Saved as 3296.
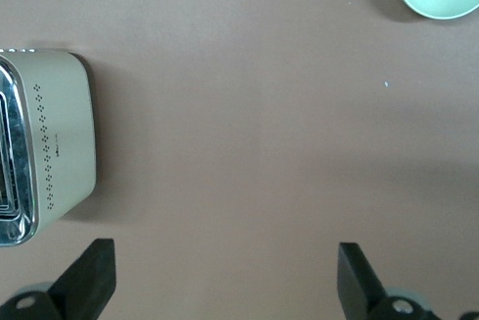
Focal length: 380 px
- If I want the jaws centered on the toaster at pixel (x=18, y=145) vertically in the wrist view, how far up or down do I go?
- Jog 0.3 cm up.
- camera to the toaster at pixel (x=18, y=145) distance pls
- 46.2 cm.
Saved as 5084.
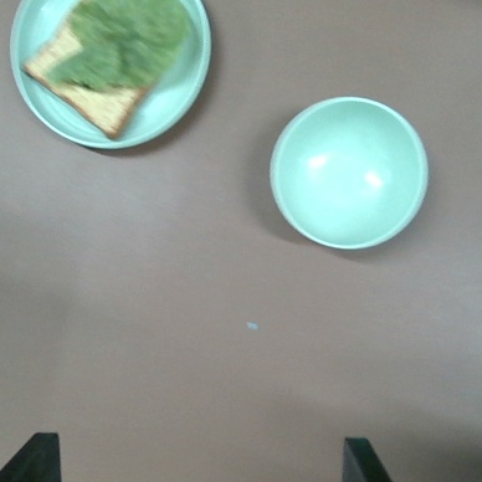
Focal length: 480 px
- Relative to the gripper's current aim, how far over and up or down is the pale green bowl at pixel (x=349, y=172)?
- 12.4 cm to the right and 14.1 cm up, then it's aligned.
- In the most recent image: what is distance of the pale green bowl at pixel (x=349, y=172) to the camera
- Roughly 47.0 cm.
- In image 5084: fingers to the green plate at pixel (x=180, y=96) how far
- Something like 40.3 cm.
